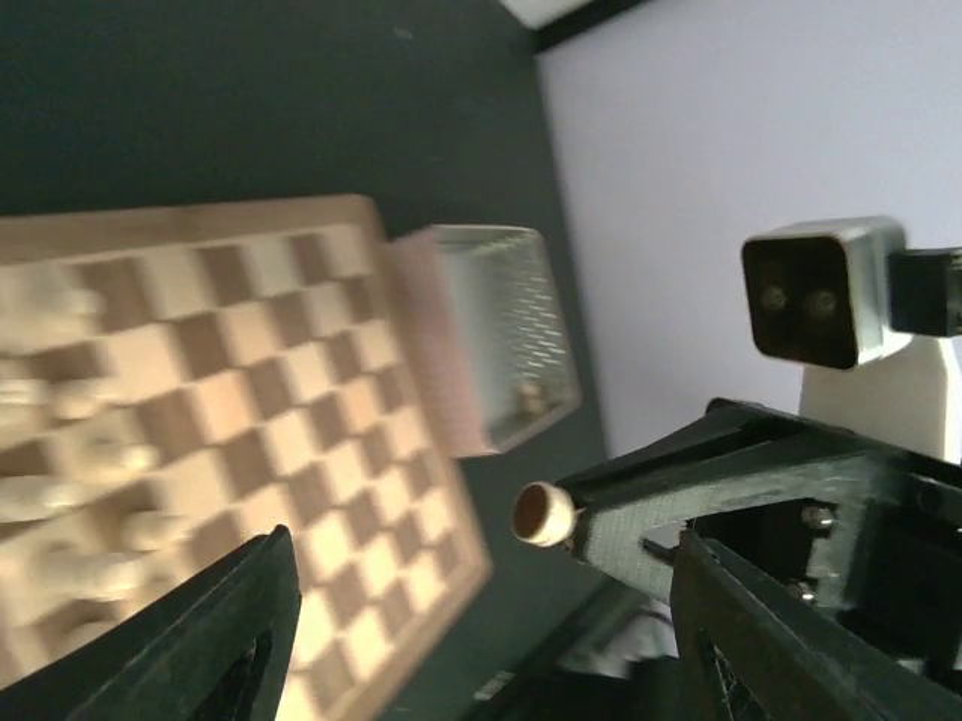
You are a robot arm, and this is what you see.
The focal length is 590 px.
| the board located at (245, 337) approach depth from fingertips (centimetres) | 20.1 |
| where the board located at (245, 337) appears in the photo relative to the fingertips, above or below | above |
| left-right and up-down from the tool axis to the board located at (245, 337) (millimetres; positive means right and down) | -124, 45 |
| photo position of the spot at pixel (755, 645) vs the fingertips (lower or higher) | lower |
